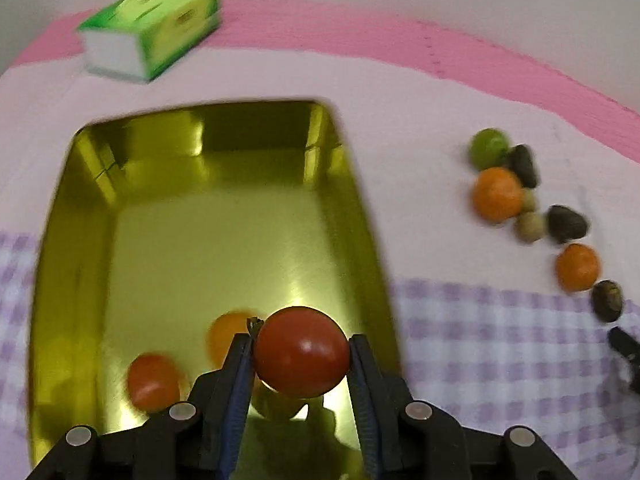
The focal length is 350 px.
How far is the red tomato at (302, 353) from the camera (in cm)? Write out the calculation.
Real size ≈ 3.0 cm
Endpoints: (294, 397), (311, 308)
Size in pixels = √((311 − 294)² + (397 − 308)²) = 91 px
Distance from the camera = focal length × real size / size in pixels = 350 × 3.0 / 91 = 11.5 cm
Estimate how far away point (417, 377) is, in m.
0.191
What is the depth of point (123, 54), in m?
0.266
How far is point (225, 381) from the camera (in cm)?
8.8
